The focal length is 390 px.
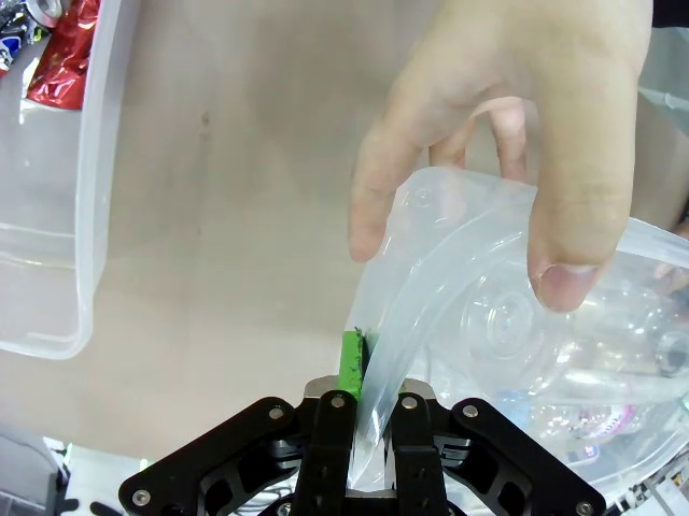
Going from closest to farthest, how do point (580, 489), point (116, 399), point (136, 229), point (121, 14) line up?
point (580, 489), point (121, 14), point (136, 229), point (116, 399)

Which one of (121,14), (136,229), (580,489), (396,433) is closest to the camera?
(580,489)

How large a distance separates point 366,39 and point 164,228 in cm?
21.9

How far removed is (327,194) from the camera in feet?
1.02

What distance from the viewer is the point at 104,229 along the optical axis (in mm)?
286

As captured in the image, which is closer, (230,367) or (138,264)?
(138,264)

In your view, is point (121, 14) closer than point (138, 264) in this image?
Yes

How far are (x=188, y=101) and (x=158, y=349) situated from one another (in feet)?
0.77

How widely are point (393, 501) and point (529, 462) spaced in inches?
1.46

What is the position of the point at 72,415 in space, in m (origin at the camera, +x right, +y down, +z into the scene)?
(-0.334, 0.187, 0.371)

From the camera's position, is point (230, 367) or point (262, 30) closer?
point (262, 30)

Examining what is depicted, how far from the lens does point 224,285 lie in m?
0.33

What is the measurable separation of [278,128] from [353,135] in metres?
0.06

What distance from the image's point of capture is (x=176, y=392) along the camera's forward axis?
37.7 cm

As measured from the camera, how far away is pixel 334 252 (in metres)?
0.34

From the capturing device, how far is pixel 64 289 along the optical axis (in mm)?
300

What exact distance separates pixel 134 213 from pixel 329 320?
0.662 feet

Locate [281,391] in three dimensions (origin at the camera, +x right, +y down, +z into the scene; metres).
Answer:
(-0.068, 0.137, 0.400)

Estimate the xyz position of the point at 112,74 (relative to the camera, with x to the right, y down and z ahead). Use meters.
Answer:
(-0.174, -0.142, 0.231)

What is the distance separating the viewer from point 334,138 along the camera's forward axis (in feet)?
0.95

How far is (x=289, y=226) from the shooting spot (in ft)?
1.04

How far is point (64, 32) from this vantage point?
0.19m

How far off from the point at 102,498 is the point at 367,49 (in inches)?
25.84
